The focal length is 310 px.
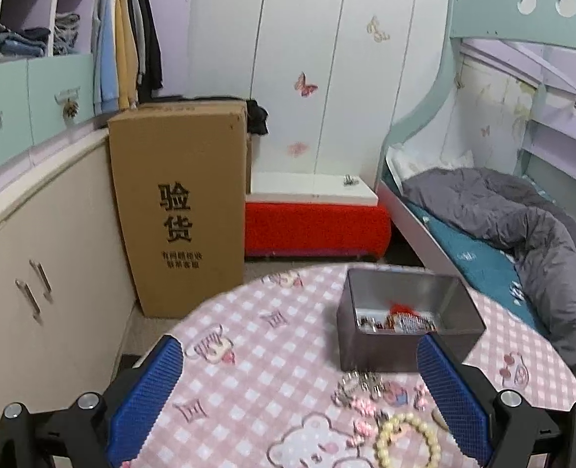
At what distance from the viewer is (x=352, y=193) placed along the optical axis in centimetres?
149.0

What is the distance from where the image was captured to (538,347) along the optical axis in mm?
301

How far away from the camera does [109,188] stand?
88.4cm

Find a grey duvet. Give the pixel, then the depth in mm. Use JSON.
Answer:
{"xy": [546, 254], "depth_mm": 804}

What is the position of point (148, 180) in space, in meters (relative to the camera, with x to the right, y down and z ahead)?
(-0.442, -0.175, 0.890)

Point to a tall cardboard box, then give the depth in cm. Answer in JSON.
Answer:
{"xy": [179, 209], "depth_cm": 95.9}

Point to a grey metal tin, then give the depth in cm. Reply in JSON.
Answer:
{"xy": [402, 345], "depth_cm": 25.5}

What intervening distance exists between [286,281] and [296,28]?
140.1 centimetres

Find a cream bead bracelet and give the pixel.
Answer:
(408, 447)

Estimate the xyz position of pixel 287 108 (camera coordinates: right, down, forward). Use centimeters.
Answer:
(-0.9, -65.2, 150.0)

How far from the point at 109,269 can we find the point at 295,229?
0.86 meters

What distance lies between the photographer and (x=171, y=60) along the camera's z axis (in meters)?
1.20

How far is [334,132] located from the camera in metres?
1.59

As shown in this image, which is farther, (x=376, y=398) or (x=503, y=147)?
(x=503, y=147)

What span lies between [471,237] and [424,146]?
74.6cm

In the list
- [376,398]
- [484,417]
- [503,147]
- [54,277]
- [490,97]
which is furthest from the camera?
[503,147]

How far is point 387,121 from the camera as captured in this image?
61.89 inches

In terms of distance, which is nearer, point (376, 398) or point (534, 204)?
point (376, 398)

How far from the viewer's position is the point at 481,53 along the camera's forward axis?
4.341ft

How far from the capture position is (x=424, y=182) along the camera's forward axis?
1389 millimetres

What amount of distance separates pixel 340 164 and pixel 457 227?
0.76 meters
